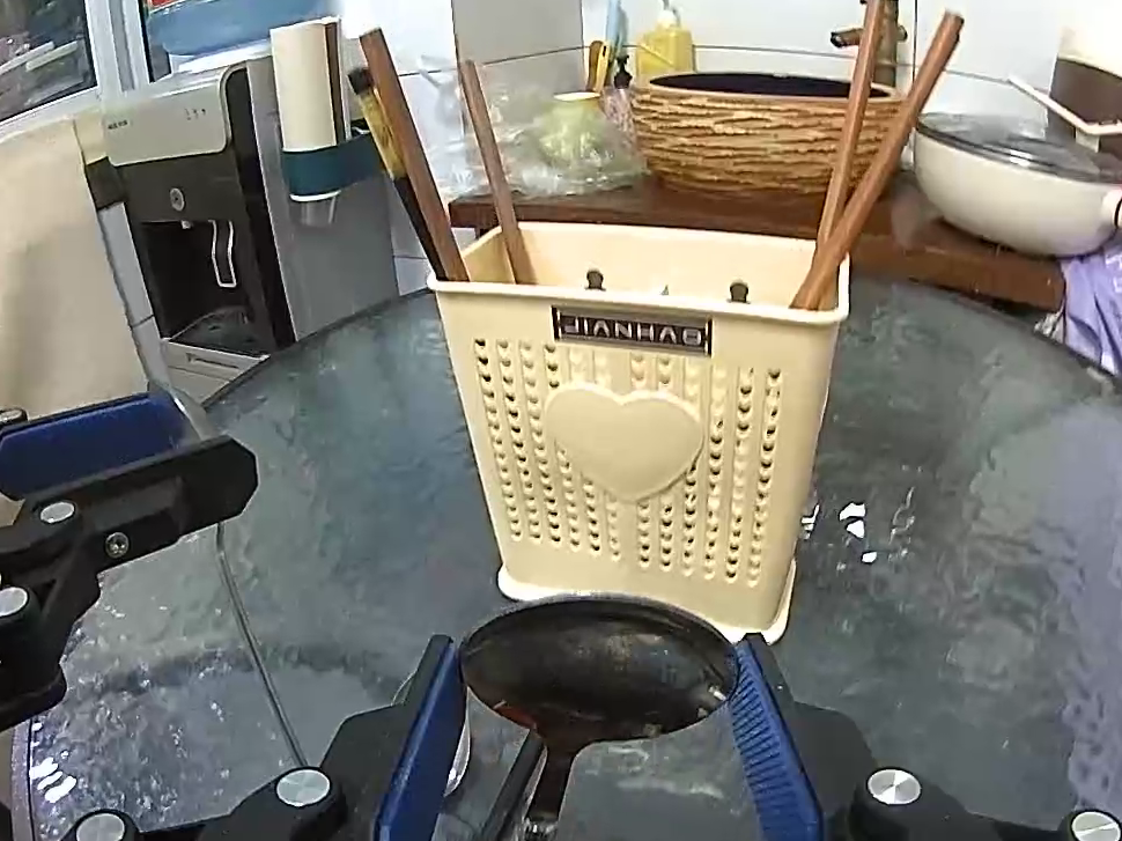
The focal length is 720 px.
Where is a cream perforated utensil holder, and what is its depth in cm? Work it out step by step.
Location: (642, 417)
Endpoints: (456, 381), (816, 447)
Size in pixels = √((816 − 456)² + (447 − 381)²) = 366 px
Real size ≈ 13.3 cm
Depth = focal length × real size / size in pixels = 720 × 13.3 / 366 = 26.2 cm
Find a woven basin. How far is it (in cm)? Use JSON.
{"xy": [707, 130], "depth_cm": 77.4}
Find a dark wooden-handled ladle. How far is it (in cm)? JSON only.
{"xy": [584, 672], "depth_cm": 11.9}
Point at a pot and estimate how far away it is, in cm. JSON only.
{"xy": [1009, 182], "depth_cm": 63.5}
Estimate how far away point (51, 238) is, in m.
0.80
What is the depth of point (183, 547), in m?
0.37
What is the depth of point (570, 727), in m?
0.12
